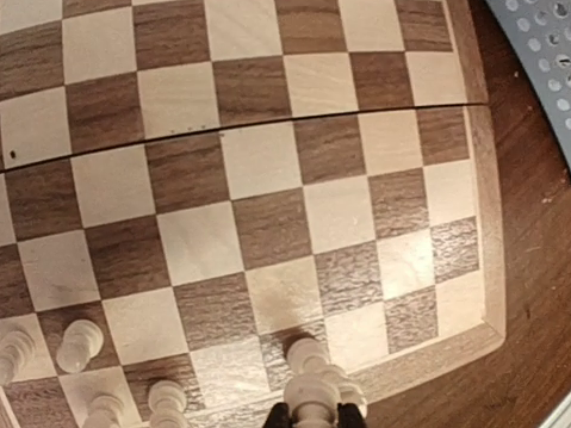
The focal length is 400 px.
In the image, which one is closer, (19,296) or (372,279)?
(19,296)

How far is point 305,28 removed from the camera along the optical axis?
16.4 centimetres

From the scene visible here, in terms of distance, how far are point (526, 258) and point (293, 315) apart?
0.175 m

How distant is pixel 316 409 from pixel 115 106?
130mm

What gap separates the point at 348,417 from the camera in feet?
0.270

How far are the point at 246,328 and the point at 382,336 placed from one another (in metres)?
0.067

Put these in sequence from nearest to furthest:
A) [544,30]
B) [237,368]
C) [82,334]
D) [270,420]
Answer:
[270,420], [82,334], [237,368], [544,30]

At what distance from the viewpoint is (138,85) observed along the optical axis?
148mm

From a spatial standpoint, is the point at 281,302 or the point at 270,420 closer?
the point at 270,420

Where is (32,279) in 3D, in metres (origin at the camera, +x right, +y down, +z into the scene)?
(-0.104, 0.027, 0.142)

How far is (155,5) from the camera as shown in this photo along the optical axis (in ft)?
0.482

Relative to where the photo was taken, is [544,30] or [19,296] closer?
[19,296]

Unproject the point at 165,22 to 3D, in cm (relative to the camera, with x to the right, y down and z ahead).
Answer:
(-5.1, -7.9, 14.9)

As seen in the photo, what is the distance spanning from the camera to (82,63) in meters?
0.141

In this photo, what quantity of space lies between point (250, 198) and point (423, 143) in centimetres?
8.7

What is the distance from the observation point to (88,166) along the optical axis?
14.5 centimetres

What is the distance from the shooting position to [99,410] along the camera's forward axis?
0.467 feet

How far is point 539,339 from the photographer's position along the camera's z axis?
0.825 feet

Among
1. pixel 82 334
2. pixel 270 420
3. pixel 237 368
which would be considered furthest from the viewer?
pixel 237 368

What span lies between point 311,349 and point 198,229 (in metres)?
0.069

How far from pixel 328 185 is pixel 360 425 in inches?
4.30

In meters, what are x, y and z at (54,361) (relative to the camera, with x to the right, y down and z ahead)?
(-0.100, 0.063, 0.146)

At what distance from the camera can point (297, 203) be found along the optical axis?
0.169 metres
